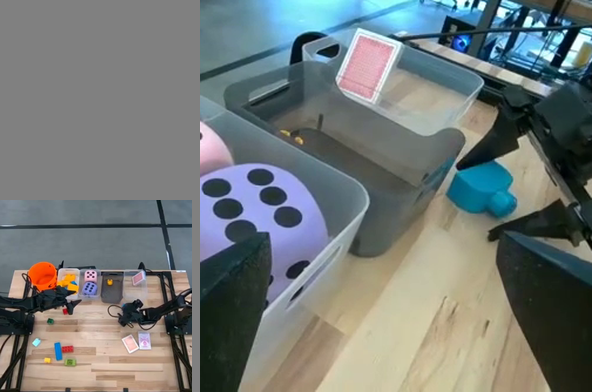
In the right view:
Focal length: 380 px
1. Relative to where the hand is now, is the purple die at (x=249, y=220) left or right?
Left, that's it.
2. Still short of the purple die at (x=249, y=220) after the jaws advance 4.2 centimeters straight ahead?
Yes.
